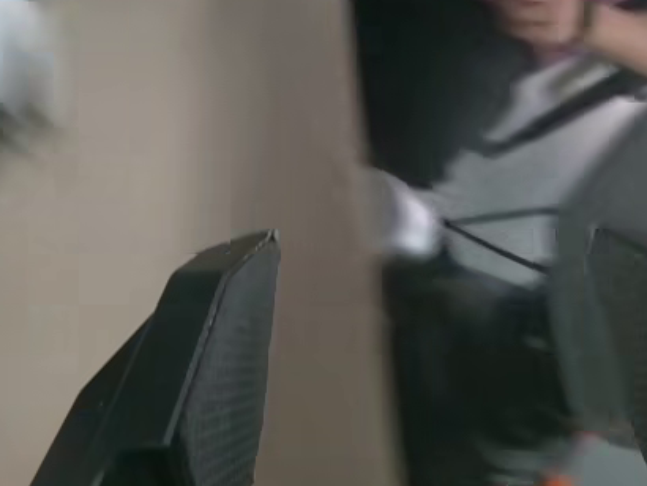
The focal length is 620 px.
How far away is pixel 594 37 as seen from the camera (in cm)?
73.2

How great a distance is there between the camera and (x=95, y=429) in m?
0.06

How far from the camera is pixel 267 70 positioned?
257 mm

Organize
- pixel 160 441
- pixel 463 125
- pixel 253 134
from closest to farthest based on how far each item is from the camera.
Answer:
pixel 160 441 → pixel 253 134 → pixel 463 125

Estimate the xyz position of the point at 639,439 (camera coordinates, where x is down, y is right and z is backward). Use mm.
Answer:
(27, 43, -82)

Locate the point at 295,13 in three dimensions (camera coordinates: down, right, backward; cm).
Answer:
(-10.5, -1.2, -28.2)

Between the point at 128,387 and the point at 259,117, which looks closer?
the point at 128,387

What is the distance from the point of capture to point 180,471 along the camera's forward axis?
0.201 feet

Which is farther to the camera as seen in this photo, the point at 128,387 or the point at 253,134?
the point at 253,134

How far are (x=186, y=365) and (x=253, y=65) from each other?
20.6 cm

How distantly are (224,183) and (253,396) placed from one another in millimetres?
145

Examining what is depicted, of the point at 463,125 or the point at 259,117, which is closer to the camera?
the point at 259,117

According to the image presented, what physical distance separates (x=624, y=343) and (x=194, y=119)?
0.571ft

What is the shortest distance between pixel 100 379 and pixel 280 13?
0.24 metres

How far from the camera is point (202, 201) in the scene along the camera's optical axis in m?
0.21

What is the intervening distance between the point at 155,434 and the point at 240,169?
0.17m

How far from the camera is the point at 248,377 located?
8.3cm

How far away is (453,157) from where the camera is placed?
846 millimetres

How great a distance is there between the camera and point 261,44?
0.855 ft

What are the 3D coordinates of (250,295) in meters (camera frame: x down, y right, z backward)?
(0.007, -0.010, -0.086)

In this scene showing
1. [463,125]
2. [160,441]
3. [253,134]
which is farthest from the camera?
[463,125]

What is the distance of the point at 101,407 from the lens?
64 mm

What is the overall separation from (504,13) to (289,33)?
510 mm
